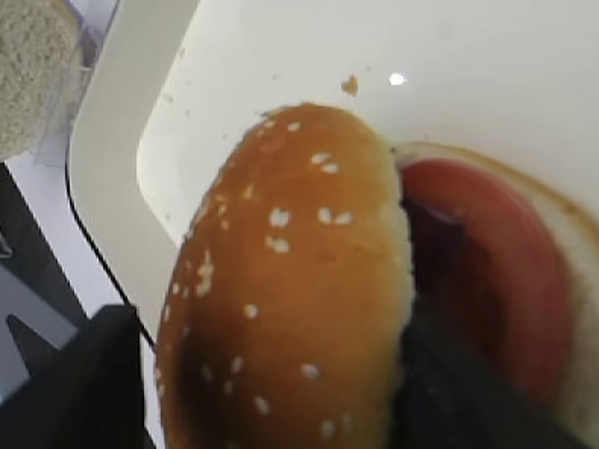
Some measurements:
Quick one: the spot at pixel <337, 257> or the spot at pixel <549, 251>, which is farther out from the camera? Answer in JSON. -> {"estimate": "spot at pixel <549, 251>"}
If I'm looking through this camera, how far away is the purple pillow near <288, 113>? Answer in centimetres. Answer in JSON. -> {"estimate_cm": null}
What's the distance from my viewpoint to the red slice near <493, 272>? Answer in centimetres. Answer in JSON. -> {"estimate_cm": 14.8}
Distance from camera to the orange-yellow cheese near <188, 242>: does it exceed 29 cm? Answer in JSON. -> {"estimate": null}
